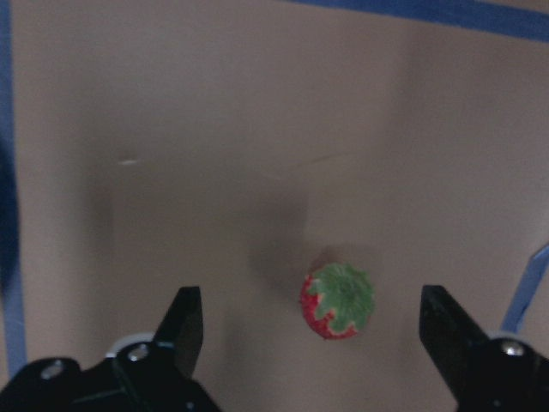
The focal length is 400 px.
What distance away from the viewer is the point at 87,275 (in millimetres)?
184

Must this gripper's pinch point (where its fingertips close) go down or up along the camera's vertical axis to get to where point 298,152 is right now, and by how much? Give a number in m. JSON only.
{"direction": "up", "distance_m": 0.060}

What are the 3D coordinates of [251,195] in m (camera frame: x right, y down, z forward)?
(-0.013, -0.004, 0.172)

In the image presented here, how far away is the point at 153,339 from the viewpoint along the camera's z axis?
0.366ft

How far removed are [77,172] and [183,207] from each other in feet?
0.15

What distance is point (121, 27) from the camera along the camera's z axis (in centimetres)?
14.9

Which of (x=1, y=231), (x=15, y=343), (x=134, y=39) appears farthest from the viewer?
(x=15, y=343)

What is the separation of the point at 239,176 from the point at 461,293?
11.9 centimetres

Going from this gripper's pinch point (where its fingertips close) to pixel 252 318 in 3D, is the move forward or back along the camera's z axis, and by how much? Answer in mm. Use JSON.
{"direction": "forward", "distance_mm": 35}

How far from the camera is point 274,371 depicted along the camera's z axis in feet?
0.67

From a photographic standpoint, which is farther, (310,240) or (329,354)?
(329,354)

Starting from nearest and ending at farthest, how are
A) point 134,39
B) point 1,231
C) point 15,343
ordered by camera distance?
point 134,39 → point 1,231 → point 15,343

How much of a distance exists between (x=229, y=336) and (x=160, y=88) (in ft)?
0.39

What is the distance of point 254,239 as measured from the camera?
180mm

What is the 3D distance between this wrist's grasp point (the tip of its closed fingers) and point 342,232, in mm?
37

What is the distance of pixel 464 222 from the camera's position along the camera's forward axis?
17.8 cm

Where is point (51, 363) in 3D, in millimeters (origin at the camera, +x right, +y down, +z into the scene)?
(-55, 38, 96)

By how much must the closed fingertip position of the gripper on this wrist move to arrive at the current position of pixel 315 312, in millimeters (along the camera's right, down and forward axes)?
(2, 5, 3)

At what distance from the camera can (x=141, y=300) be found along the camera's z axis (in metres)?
0.19

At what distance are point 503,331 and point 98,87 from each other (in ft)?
0.69

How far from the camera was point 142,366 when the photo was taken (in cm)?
9.7

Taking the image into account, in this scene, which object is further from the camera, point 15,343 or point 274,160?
point 15,343

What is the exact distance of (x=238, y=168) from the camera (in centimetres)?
16.8

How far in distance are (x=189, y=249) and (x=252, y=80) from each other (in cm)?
7.9

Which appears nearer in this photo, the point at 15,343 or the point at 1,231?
the point at 1,231

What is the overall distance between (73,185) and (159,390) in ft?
0.38

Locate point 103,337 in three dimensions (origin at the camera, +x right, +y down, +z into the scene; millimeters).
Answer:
(-87, 65, 196)
